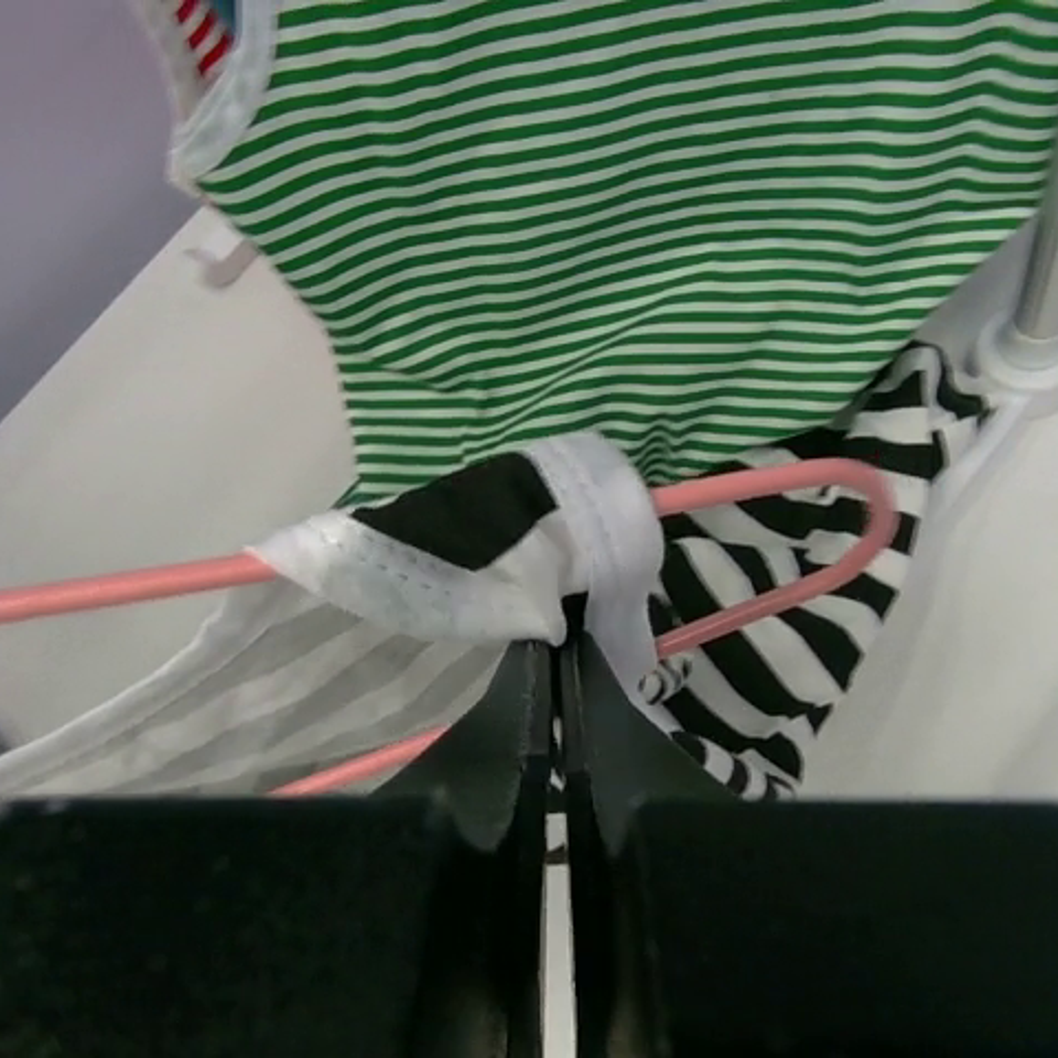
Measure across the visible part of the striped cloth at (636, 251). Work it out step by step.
Physical span: about 32.0 cm
Edges: (265, 251), (988, 251)
Span in the image = 988 - 265 = 723 px
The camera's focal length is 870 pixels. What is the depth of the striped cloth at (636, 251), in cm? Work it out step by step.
Depth = focal length * physical span / span in the image = 870 * 32.0 / 723 = 38.5 cm
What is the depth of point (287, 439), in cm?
57.3
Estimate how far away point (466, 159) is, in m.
0.36
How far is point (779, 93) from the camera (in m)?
0.35
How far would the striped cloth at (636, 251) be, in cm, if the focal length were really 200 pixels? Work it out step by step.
Depth = focal length * physical span / span in the image = 200 * 32.0 / 723 = 8.9 cm
